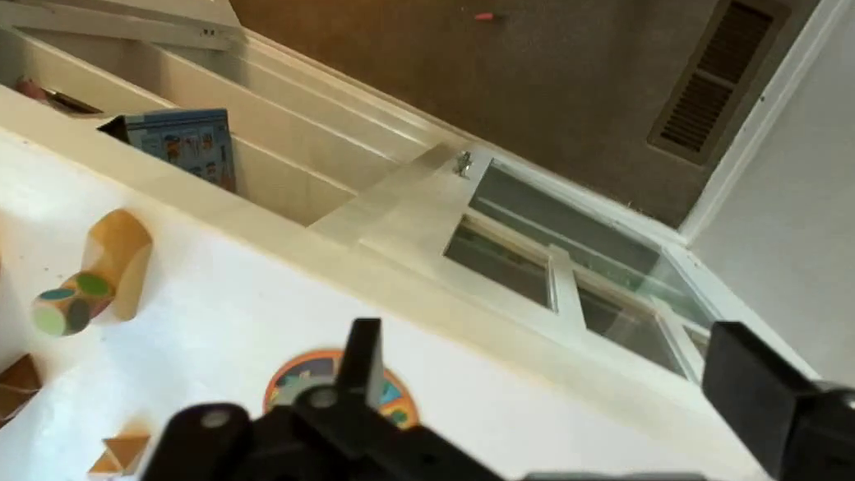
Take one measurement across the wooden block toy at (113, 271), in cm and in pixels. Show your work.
Actual span ~ 7.2 cm
Endpoints: (62, 336), (146, 230)
Span in pixels = sqrt((146 - 62)**2 + (336 - 230)**2) = 135 px
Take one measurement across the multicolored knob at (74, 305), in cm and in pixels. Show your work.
Actual span ~ 2.4 cm
Endpoints: (62, 284), (86, 326)
Span in pixels = sqrt((86 - 62)**2 + (326 - 284)**2) = 48 px
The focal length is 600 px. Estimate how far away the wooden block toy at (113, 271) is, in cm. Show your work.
Distance = focal length * actual span / span in pixels = 600 * 7.2 / 135 = 32.0 cm
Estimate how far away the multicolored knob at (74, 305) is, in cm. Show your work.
Distance = focal length * actual span / span in pixels = 600 * 2.4 / 48 = 30.0 cm
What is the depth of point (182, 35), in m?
1.080
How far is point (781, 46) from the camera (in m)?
1.179
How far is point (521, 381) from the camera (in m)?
0.333
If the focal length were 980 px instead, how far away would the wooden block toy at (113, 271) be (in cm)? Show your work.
Distance = focal length * actual span / span in pixels = 980 * 7.2 / 135 = 52.3 cm
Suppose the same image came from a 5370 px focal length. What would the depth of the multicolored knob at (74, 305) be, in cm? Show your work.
Distance = focal length * actual span / span in pixels = 5370 * 2.4 / 48 = 268.5 cm
